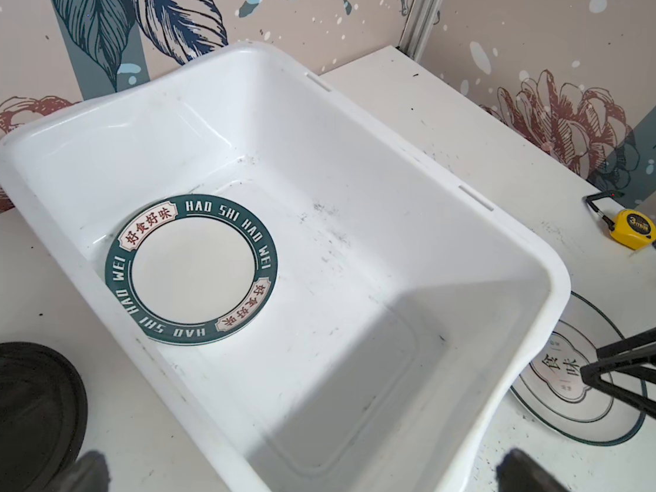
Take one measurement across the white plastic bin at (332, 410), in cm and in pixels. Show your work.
True size ≈ 41.9 cm
Edges: (167, 75), (469, 472)
Apparent size = √((469 − 167)² + (472 − 75)²) = 499 px
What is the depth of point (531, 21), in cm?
67.0
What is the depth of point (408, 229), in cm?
43.9
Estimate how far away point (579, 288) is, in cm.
52.6
